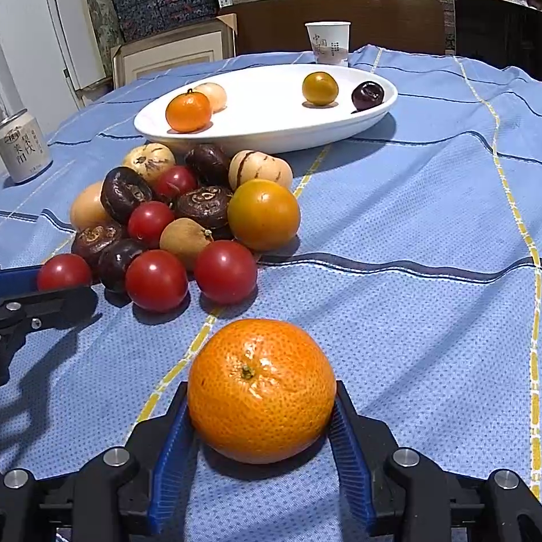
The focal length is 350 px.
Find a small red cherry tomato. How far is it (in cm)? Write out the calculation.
Position in the image: (157, 277)
Opposite edges: (156, 250), (156, 312)
Size in pixels = 312 - 250 = 62 px
Real size ≈ 2.9 cm
Distance from the camera = focal length · real size / size in pixels = 350 · 2.9 / 62 = 16.4 cm
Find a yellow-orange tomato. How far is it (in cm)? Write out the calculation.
Position in the image: (265, 215)
Opposite edges: (232, 198), (295, 234)
Size in pixels = √((295 - 232)² + (234 - 198)²) = 73 px
Real size ≈ 3.8 cm
Distance from the camera = focal length · real size / size in pixels = 350 · 3.8 / 73 = 18.2 cm
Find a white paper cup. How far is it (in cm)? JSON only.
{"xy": [328, 37], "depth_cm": 42.5}
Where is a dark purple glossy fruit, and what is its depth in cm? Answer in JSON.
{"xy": [119, 254], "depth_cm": 17.2}
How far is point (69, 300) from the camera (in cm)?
15.3
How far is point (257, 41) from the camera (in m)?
1.132
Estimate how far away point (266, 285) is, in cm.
17.2
